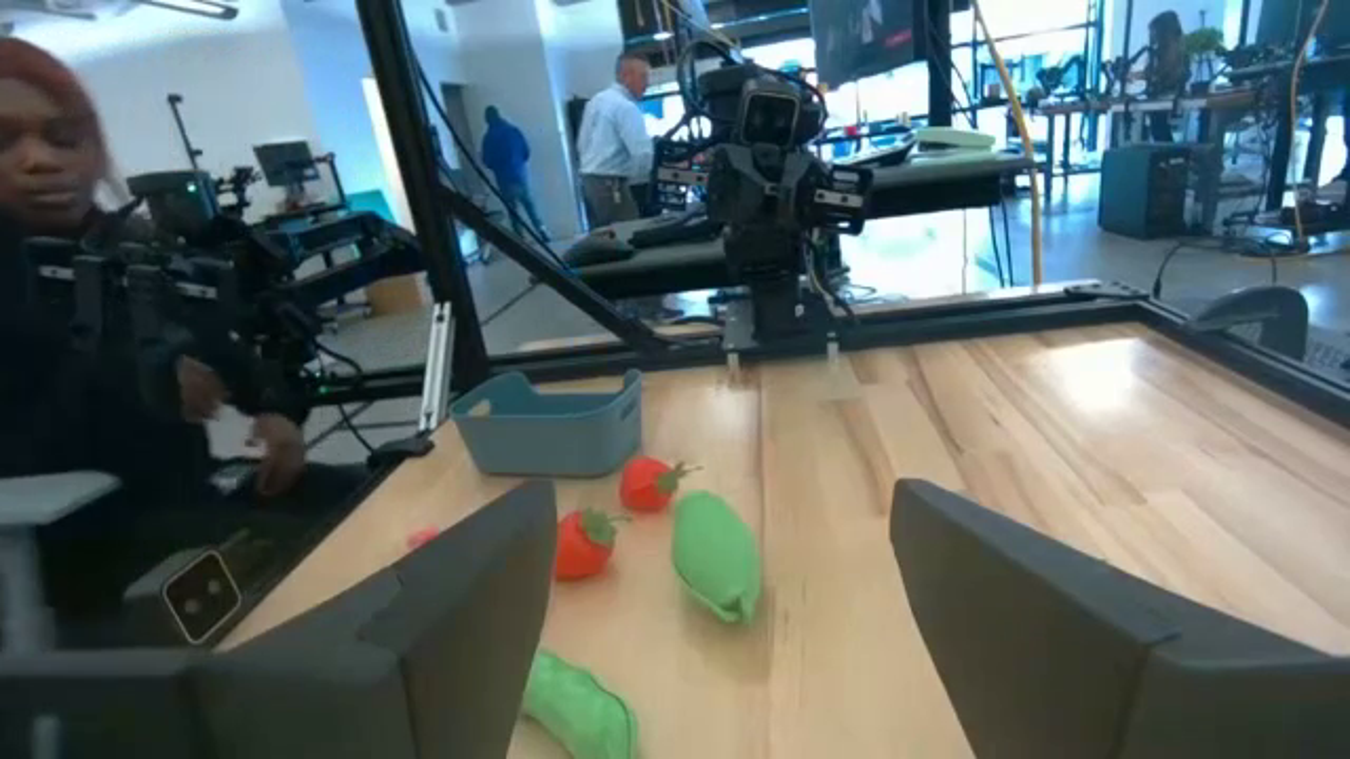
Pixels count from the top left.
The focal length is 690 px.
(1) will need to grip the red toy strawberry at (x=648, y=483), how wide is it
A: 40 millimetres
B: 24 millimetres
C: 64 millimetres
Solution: A
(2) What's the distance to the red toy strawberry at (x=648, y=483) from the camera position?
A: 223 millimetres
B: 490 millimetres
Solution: B
